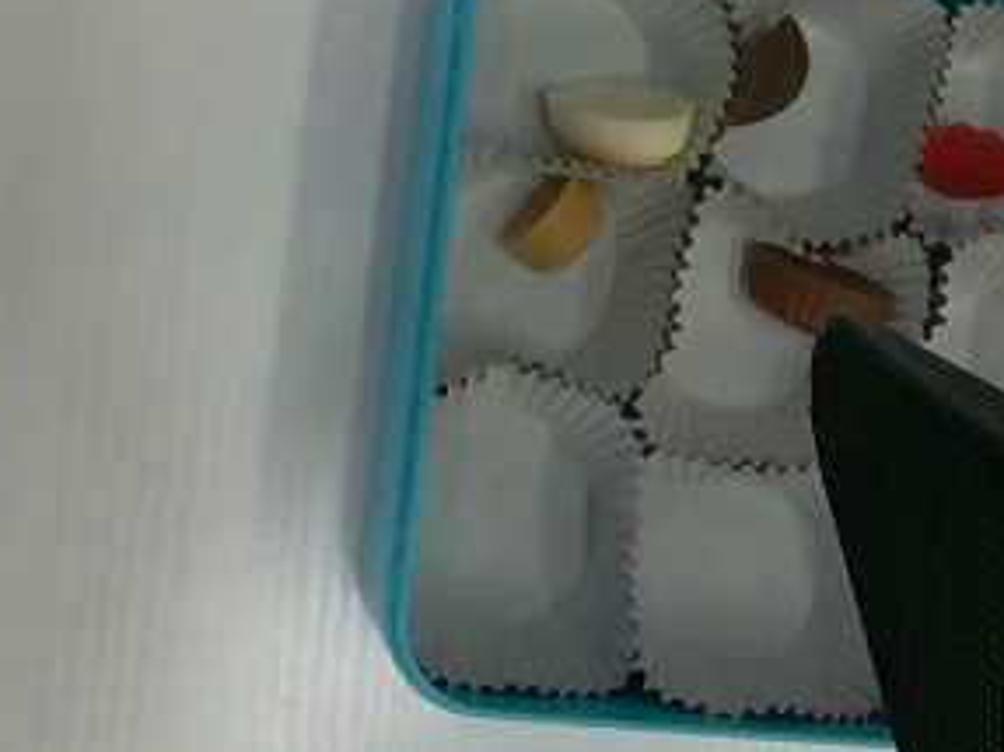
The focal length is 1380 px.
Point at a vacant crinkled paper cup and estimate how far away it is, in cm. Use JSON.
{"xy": [743, 599], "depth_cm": 35.2}
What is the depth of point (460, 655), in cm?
33.0
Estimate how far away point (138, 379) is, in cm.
33.9
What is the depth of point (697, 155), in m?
0.336
